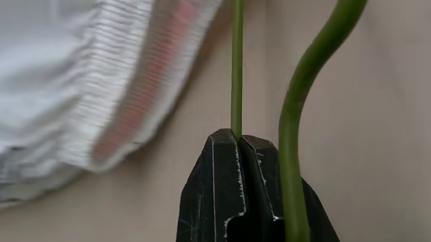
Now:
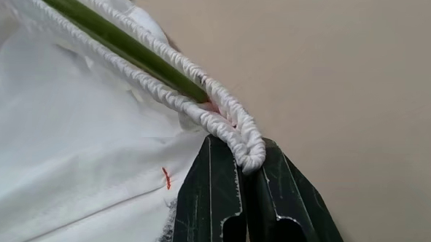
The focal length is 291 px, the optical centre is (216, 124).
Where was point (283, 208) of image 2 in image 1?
on the gripper
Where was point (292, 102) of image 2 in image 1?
hidden
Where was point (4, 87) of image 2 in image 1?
out of view
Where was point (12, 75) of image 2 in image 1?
out of view
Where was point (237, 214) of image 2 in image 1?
on the gripper
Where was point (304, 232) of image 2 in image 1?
on the gripper
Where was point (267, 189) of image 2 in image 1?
on the gripper
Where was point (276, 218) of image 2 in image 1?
on the gripper
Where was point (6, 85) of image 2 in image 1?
out of view
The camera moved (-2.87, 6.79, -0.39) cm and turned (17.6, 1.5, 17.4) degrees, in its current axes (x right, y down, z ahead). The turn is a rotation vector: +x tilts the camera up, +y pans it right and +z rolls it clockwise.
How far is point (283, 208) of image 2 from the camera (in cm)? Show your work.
Same point in image 1: it moves with the camera, so can't triangulate
Depth ≈ 6.0 cm
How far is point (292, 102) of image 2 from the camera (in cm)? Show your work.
Same point in image 1: hidden, so can't triangulate
Depth ≈ 16.3 cm
